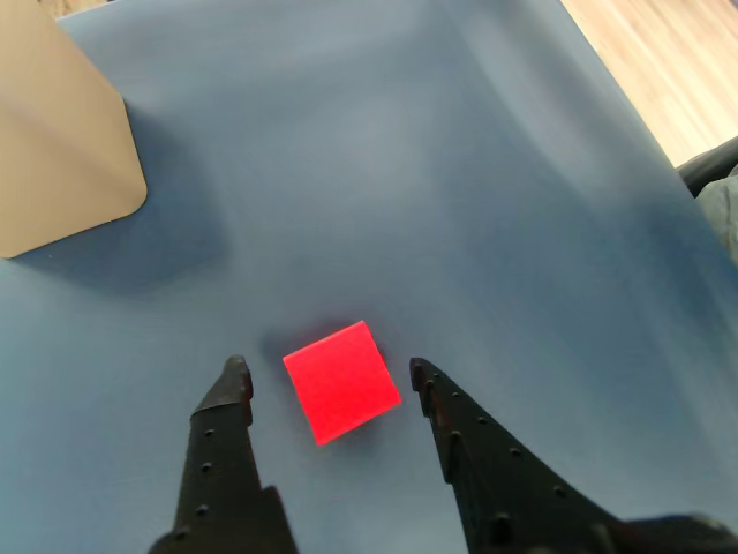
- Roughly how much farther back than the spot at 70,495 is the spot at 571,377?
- 0.038 m
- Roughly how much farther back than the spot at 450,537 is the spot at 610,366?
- 0.025 m
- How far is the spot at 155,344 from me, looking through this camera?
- 0.148 m
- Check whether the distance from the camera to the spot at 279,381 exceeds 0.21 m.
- No
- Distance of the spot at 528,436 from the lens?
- 0.163 m
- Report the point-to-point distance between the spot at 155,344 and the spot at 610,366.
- 0.264 m
